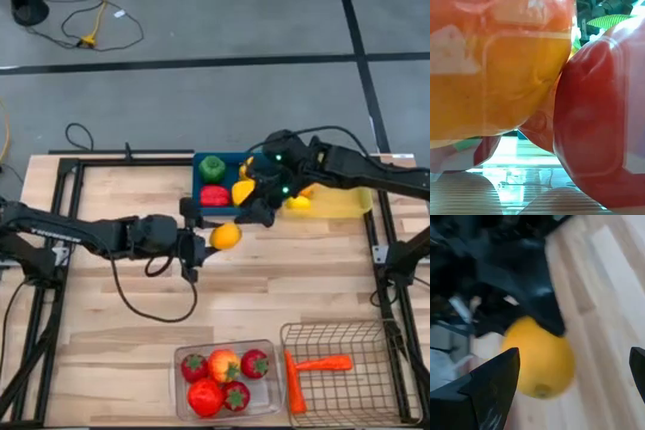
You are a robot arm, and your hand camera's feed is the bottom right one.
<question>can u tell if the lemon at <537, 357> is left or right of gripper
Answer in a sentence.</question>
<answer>Relative to the gripper, the lemon at <537, 357> is on the left.</answer>
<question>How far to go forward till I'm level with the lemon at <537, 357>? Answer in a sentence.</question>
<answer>In the gripper's forward direction, the gap from the tips to the lemon at <537, 357> measures 15 millimetres.</answer>
